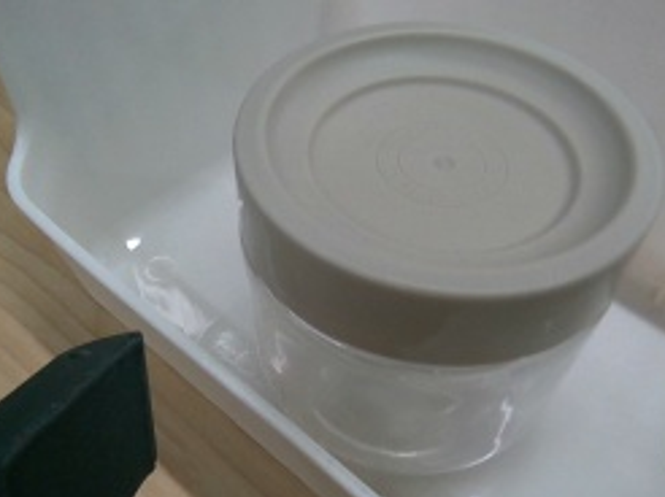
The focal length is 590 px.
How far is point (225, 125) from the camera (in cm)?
21.9
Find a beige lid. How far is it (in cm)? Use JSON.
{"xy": [447, 166], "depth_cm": 11.4}
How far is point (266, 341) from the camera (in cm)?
16.8
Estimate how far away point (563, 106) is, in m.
0.120
